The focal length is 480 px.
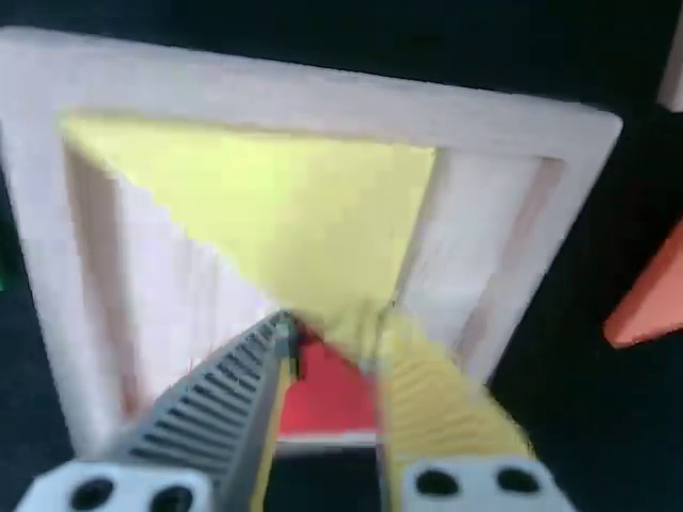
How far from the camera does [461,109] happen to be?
0.104m

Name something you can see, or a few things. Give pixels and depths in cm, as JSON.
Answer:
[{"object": "yellow triangle", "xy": [289, 204], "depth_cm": 12.1}, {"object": "tray", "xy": [321, 90], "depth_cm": 10.4}]

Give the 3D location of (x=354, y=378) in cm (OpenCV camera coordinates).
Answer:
(0.8, 4.0, 15.1)

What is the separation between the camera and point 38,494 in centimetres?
6.8

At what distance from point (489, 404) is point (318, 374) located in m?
0.069

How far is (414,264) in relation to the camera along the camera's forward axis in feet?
0.427

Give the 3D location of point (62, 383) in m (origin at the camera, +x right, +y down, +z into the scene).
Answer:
(-0.097, 0.048, 0.177)

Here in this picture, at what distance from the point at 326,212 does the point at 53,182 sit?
7.0cm

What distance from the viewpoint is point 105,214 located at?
13.2cm

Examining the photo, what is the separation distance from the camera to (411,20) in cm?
9.8

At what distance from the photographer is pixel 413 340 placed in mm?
114

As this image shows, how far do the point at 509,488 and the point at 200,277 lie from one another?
98 mm

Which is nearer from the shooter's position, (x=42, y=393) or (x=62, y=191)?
(x=62, y=191)

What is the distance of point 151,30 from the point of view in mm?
106

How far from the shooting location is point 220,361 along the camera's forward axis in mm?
105

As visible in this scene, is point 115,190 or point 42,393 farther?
point 42,393

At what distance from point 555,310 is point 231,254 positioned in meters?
0.090

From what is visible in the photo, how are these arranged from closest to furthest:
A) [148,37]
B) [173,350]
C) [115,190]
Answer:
[148,37] → [115,190] → [173,350]
